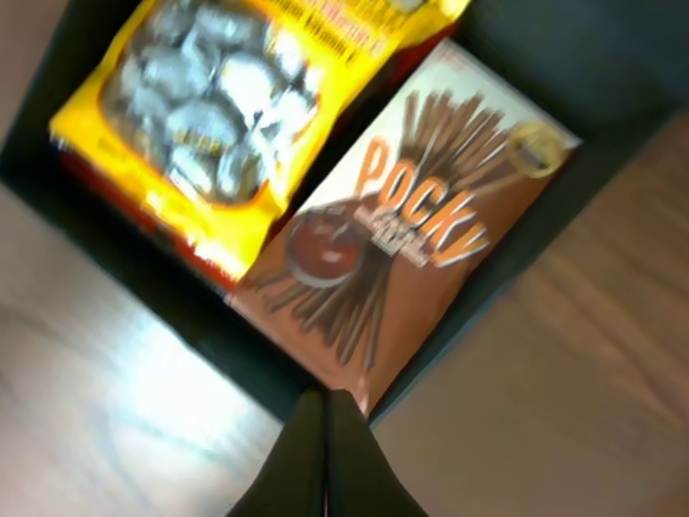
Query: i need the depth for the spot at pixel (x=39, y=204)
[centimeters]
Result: 20.4 cm.
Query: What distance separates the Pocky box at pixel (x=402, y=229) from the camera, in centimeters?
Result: 20.3 cm.
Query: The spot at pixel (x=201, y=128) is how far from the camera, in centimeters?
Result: 19.1 cm.
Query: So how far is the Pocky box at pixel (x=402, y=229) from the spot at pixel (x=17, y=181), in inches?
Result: 7.0 in.
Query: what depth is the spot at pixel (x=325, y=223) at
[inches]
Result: 8.1 in.
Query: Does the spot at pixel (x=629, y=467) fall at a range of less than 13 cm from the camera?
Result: Nope.
